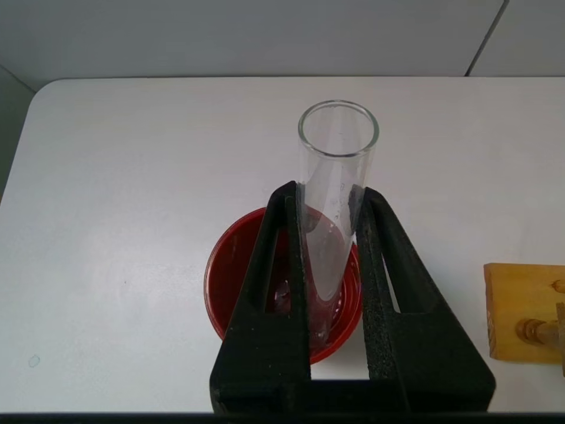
The camera sees the cup near (227, 283) at a depth of 21.6 cm.
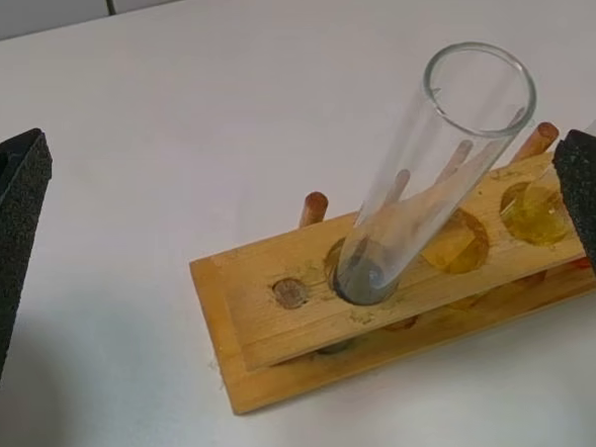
The camera sees point (142, 158) at a depth of 31.0 cm.
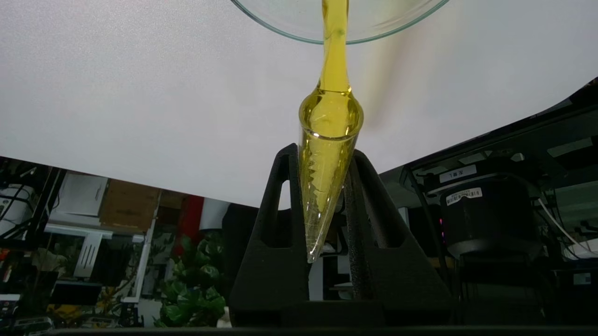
The camera sees point (515, 151) at a depth of 28.1 cm.
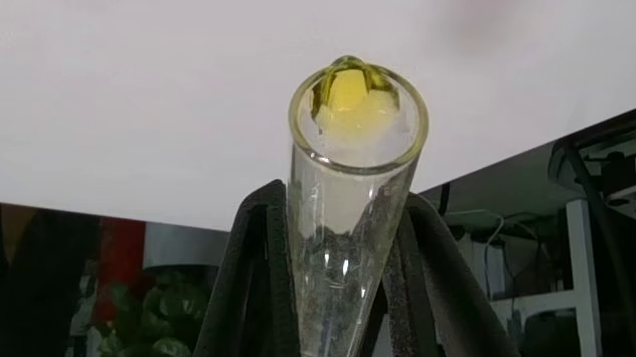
The camera sees point (512, 12) at a depth of 22.0 cm.
